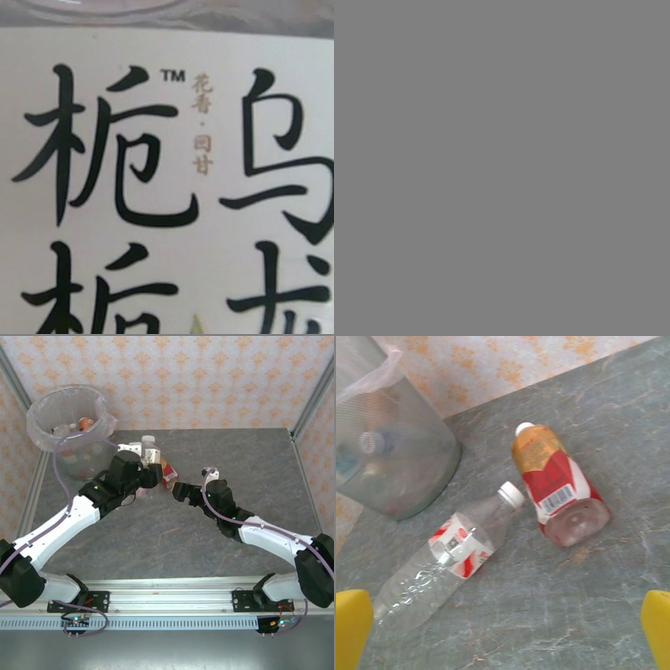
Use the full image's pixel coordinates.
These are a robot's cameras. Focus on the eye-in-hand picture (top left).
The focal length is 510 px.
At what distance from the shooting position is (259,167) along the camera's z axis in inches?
2.33

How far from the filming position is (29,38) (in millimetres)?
56

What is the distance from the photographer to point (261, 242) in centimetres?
5.8

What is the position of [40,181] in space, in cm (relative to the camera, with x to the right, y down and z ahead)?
(-1.4, 0.2, 5.5)

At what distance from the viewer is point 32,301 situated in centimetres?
5.2

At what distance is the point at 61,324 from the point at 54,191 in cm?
1.4

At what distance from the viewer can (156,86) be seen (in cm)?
5.8

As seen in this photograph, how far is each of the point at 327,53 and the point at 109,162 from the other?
29 mm

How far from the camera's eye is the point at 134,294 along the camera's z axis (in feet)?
0.18

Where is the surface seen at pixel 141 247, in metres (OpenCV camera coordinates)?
(-0.003, 0.009, 0.055)

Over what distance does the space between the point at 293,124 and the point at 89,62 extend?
0.02m

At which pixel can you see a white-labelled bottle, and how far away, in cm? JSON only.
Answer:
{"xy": [107, 262], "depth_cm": 5.4}

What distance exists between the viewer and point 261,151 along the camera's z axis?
59 millimetres

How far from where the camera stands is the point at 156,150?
0.188ft
